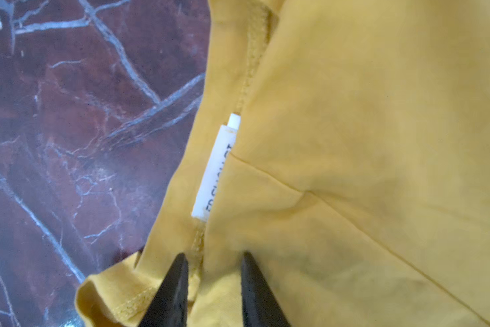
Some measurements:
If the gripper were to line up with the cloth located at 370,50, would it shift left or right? right
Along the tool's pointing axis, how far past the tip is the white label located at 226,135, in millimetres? 20
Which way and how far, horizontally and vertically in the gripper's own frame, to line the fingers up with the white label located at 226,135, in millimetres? 7 to the right, 49 up
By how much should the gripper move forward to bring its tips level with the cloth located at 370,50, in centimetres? 1.6
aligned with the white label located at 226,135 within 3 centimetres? nope
